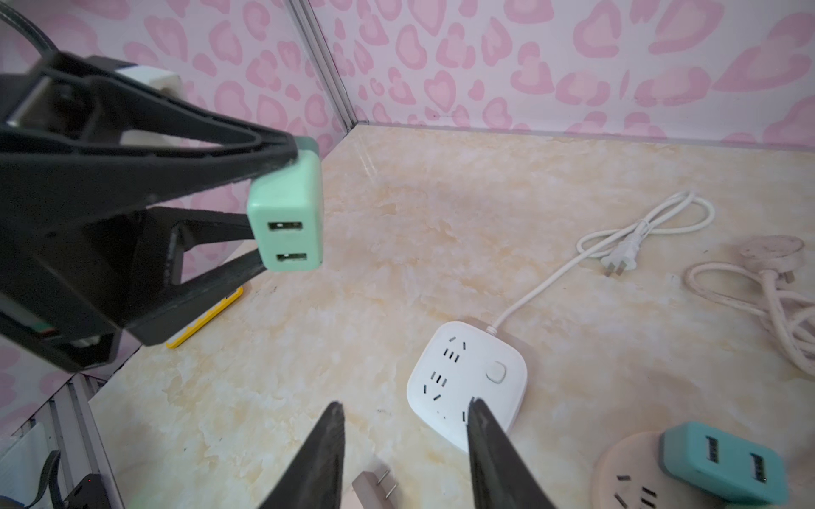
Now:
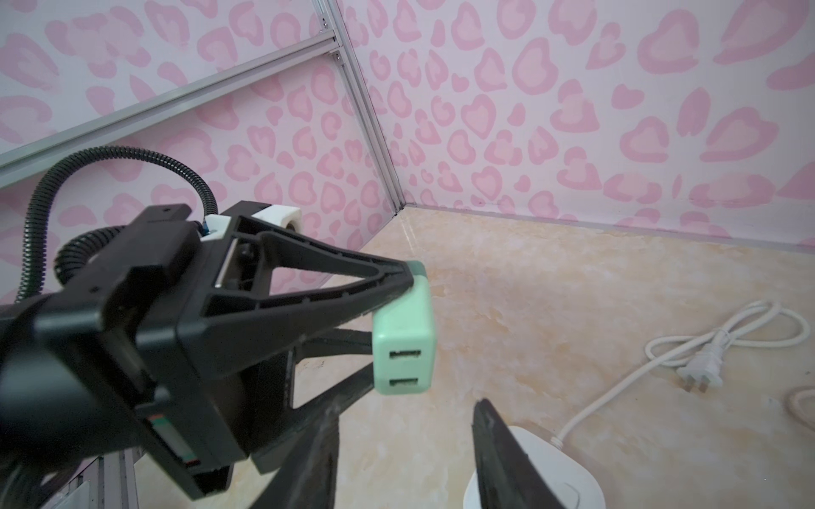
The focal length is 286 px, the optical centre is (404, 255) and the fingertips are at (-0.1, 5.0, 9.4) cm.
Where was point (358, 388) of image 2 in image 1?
[247, 266]
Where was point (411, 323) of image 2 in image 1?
[291, 193]
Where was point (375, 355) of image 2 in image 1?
[253, 226]
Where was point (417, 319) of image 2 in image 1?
[298, 190]
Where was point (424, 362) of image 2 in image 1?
[308, 236]
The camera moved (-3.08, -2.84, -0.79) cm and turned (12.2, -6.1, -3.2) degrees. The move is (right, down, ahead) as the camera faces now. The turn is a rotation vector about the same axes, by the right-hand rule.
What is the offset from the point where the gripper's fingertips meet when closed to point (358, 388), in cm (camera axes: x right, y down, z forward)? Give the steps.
Same point in image 1: (247, 266)
Lens distortion: small
Without the rotation = (247, 266) rotated by (-12.2, 6.1, 3.2) degrees = (279, 318)
Shift in x = 279 - 358 = -79 px
Pixels from centre = 279 - 404 = -125 px
Depth = (focal length * move right - pixels from centre * move ahead) / shift = (286 * (-3.08) - (-125) * (-0.79)) / (-79) = (-880.88 - 98.75) / (-79) = -979.63 / (-79) = 12.4 cm
Right of the camera: about -2.0 cm
Down from the camera: about 5.4 cm
From the fingertips = (right, down, depth) - fingertips = (-2.0, 5.4, 12.4) - (-0.1, 5.0, 9.4) = (-1.9, 0.4, 3.0) cm
Between the fingers? no
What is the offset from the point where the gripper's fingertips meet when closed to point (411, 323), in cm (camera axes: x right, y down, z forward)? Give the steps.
Same point in image 1: (291, 193)
Lens distortion: small
Without the rotation = (291, 193) rotated by (-12.2, 6.1, 3.2) degrees = (329, 251)
Shift in x = 329 - 411 = -82 px
Pixels from centre = 329 - 404 = -75 px
Depth = (focal length * move right - pixels from centre * move ahead) / shift = (286 * (-3.08) - (-75) * (-0.79)) / (-82) = (-880.88 - 59.25) / (-82) = -940.13 / (-82) = 11.5 cm
Right of the camera: about 0.3 cm
Down from the camera: about 2.5 cm
From the fingertips = (right, down, depth) - fingertips = (0.3, 2.5, 11.5) - (-0.1, 5.0, 9.4) = (0.4, -2.5, 2.1) cm
Between the fingers? no
